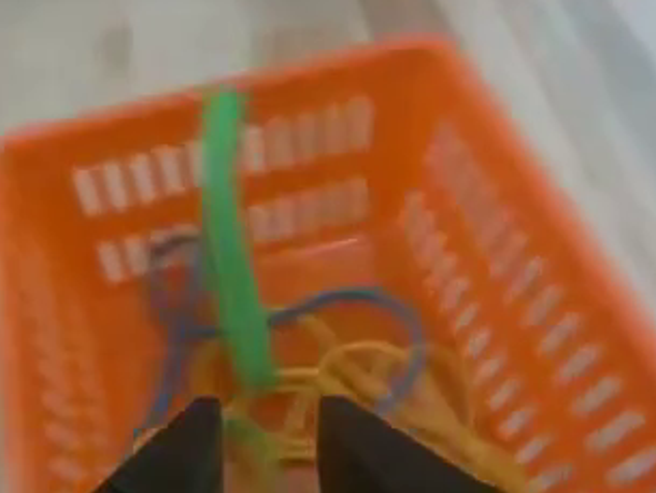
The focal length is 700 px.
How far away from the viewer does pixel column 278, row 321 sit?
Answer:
approximately 18.8 cm
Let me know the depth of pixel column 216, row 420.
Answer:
approximately 9.4 cm
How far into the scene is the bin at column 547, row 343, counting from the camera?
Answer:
approximately 15.2 cm
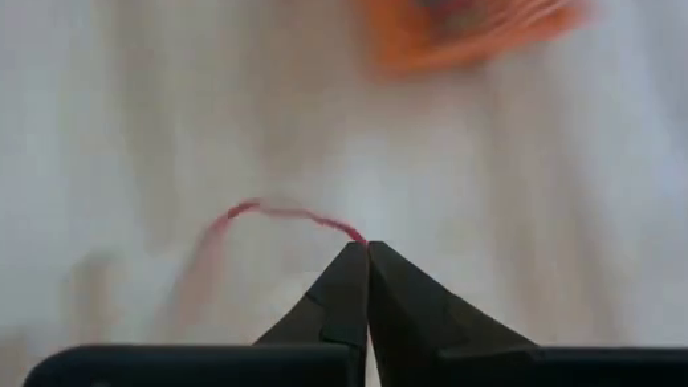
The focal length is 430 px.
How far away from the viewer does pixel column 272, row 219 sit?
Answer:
approximately 21.2 cm
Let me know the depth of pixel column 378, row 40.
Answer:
approximately 24.5 cm
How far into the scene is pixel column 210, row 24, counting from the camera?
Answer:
approximately 21.8 cm
